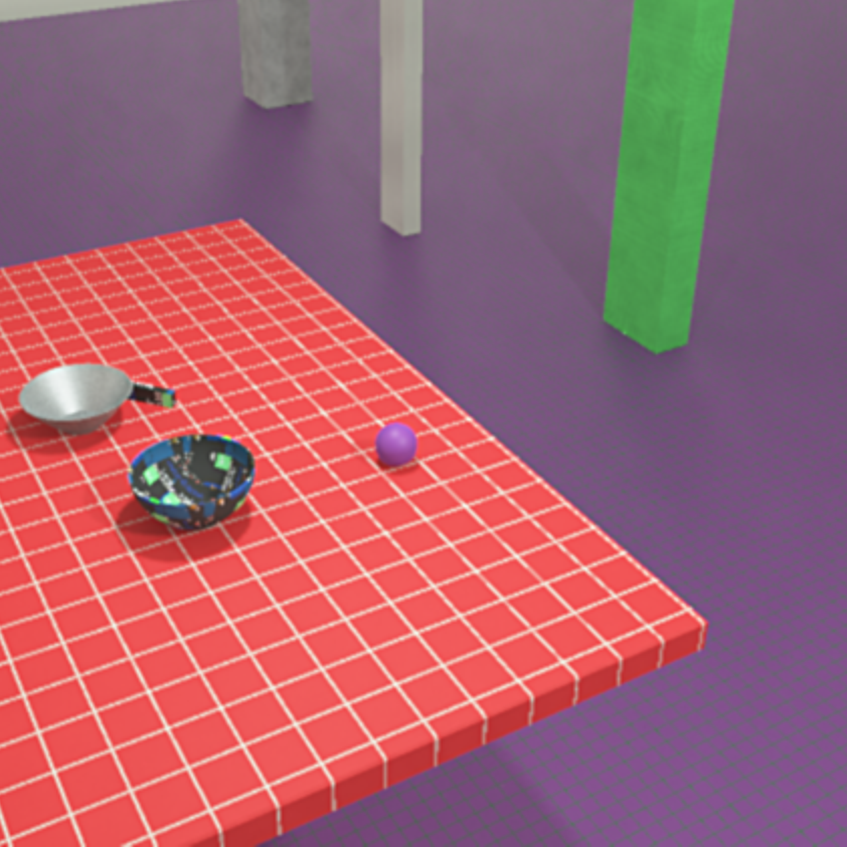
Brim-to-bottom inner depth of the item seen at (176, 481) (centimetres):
5
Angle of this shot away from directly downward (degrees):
58
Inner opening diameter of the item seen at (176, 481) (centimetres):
10
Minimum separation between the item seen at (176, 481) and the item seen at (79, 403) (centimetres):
9
